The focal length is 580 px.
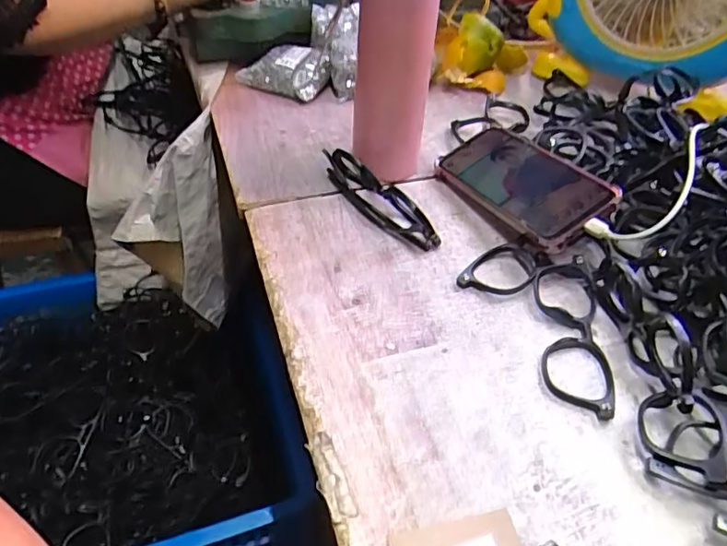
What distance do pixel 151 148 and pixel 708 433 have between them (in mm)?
784

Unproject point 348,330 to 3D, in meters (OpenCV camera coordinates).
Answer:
(-0.011, 0.042, 0.426)

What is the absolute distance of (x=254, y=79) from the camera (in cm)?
66.9

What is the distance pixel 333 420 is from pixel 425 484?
0.230 ft

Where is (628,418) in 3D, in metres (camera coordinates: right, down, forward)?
(0.175, 0.096, 0.382)

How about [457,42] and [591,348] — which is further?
[457,42]

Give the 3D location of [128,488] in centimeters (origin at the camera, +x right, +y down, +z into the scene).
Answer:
(-29.7, 27.2, 73.2)

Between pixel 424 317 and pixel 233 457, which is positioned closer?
pixel 424 317

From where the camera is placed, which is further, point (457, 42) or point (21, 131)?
point (21, 131)

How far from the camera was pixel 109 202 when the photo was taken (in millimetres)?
816

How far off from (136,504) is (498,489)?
55.6 cm

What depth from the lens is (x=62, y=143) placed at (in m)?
0.79

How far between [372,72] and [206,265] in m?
0.37

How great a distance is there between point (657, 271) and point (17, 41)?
0.67 m

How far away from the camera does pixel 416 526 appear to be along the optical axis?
1.078ft

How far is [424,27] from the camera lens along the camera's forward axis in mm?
455

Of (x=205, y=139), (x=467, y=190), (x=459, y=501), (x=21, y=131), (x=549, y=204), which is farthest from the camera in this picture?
(x=21, y=131)

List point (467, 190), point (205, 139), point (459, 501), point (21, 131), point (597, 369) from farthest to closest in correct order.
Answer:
1. point (21, 131)
2. point (205, 139)
3. point (467, 190)
4. point (597, 369)
5. point (459, 501)

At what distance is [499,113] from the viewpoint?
661 millimetres

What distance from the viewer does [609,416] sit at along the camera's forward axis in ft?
1.25

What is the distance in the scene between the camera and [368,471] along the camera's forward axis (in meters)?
0.35

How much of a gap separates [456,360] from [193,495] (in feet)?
1.62

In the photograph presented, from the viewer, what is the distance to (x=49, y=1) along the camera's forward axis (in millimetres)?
602
